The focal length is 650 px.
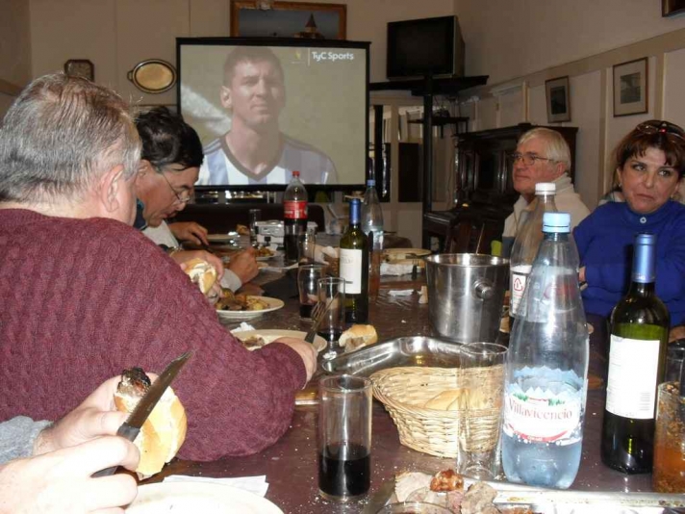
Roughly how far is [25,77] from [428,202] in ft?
15.3

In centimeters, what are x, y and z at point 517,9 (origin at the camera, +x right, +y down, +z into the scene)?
(167, -237, 618)

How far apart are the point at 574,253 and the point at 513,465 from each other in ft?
0.93

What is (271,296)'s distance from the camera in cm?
218

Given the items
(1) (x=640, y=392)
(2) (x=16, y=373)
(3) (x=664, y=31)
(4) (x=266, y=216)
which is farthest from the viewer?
(4) (x=266, y=216)

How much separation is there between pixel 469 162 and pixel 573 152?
1098mm

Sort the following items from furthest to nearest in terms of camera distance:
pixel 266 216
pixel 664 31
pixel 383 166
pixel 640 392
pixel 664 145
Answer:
pixel 383 166 > pixel 266 216 > pixel 664 31 > pixel 664 145 > pixel 640 392

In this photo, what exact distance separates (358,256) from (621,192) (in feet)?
4.58

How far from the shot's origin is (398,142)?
26.2 ft

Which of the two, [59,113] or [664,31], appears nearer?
[59,113]

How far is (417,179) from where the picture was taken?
8117mm

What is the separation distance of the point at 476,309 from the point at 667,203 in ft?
4.93

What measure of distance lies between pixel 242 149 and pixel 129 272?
657 cm

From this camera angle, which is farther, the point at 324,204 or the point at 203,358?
the point at 324,204

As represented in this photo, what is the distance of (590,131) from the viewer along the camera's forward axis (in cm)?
504

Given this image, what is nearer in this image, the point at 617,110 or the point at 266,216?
the point at 617,110

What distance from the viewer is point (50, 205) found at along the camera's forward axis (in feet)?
3.41

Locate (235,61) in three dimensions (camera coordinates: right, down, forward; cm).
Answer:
(-118, -215, 709)

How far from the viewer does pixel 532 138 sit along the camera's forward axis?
11.0 feet

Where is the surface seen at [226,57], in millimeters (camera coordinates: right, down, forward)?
(-1268, -2184, 7059)

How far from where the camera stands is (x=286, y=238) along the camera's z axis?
3236 millimetres

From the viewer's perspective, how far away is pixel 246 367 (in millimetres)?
970

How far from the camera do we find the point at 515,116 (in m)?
6.32
